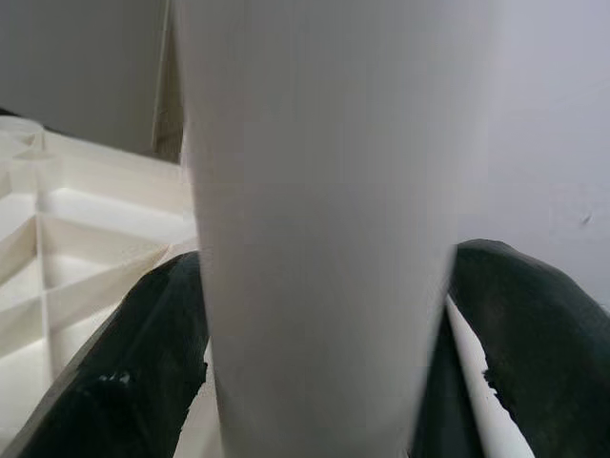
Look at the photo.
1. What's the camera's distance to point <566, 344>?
approximately 6.4 cm
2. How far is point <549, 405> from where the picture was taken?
approximately 6.2 cm
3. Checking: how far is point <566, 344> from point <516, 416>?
approximately 1.5 cm
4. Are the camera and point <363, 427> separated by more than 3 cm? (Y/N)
Y
